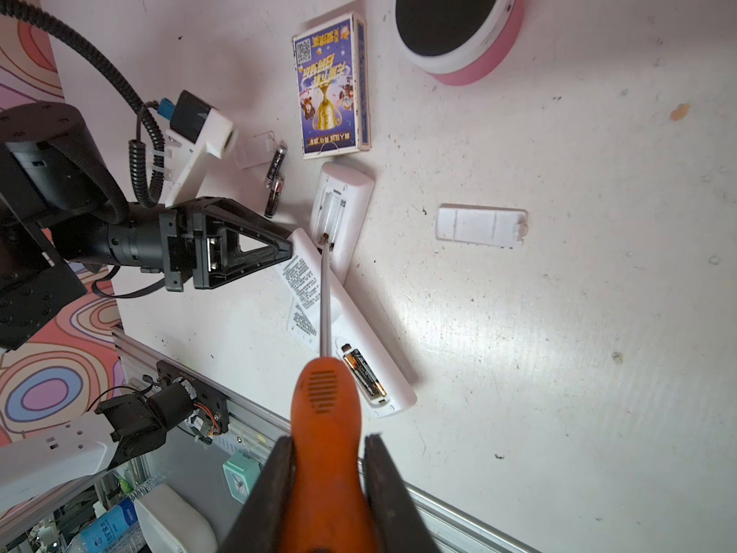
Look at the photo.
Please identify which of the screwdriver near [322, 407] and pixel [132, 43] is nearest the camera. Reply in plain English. Between the screwdriver near [322, 407] and pixel [132, 43], the one more in the foreground is the screwdriver near [322, 407].
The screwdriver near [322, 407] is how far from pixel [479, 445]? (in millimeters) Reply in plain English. The actual distance between pixel [479, 445] and the screwdriver near [322, 407] is close to 249 mm.
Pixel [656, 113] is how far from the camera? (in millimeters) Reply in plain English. The picture puts pixel [656, 113] at a depth of 188 mm.
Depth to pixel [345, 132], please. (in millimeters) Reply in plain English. Measured from the camera, pixel [345, 132] is 248 mm away.
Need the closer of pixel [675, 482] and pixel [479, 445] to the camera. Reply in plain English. Looking at pixel [675, 482] and pixel [479, 445], what sits nearer the lens is pixel [675, 482].
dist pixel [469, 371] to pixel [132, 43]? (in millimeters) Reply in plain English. Measured in 3D, the distance from pixel [469, 371] to pixel [132, 43] is 542 mm.
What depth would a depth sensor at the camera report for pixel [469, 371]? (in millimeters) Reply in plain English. Seen from the camera, pixel [469, 371] lies at a depth of 275 mm.
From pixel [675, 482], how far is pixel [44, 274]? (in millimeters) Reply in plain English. The real-world distance between pixel [675, 482] and pixel [44, 274] is approximately 462 mm.
